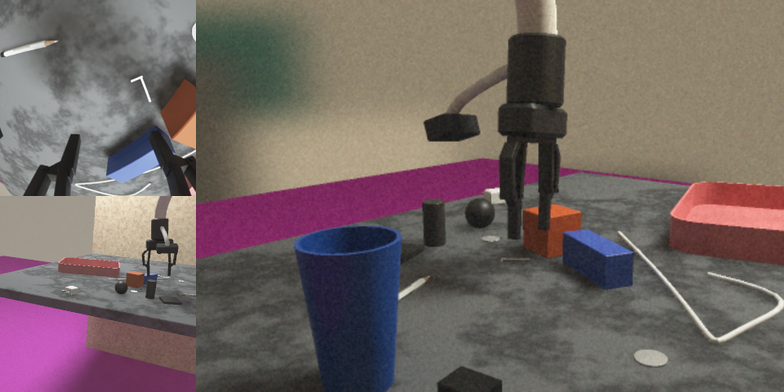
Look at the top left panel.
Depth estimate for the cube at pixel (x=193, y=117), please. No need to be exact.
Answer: It's about 10 cm away.
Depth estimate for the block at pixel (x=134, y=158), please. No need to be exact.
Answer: It's about 15 cm away.
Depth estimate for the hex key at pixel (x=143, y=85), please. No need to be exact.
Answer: It's about 14 cm away.
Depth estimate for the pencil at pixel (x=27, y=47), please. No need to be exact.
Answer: It's about 14 cm away.
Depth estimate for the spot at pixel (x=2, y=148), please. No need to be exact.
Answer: It's about 27 cm away.
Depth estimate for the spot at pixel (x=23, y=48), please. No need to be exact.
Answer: It's about 14 cm away.
